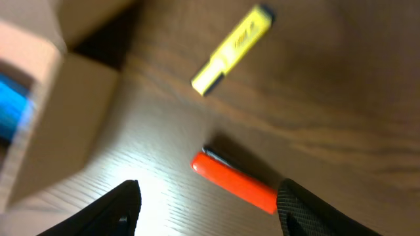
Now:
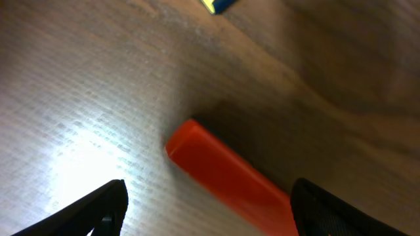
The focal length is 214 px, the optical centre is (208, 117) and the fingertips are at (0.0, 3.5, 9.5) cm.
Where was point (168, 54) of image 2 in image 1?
[185, 118]
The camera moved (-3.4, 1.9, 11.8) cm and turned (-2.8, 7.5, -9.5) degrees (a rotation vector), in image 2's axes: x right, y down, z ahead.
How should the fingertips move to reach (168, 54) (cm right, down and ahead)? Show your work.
Match in image 1: (185, 118)
Lens distortion: small
Corrected for the turn = (185, 118) rotated by (2.8, -7.5, 9.5) degrees = (157, 101)
Disparity in y = 101 - 54 = 47 px
Pixels from centre = 101 - 117 = -16 px
Depth = (focal length * move down - pixels from centre * move ahead) / disparity = (214 * 1.9 - (-16) * 11.8) / 47 = (406.6 - (-188.8)) / 47 = 595.4 / 47 = 12.7 cm
Right of the camera = (x - centre x) * depth / focal length = (168 - 208) * 12.7 / 214 = -2.4 cm
Down from the camera = (y - centre y) * depth / focal length = (54 - 117) * 12.7 / 214 = -3.7 cm
From the fingertips = (right, down, depth) - fingertips = (-2.4, -3.7, 12.7) - (0.0, 3.5, 9.5) = (-2.4, -7.2, 3.2) cm
Would the fingertips close on that exact spot? no
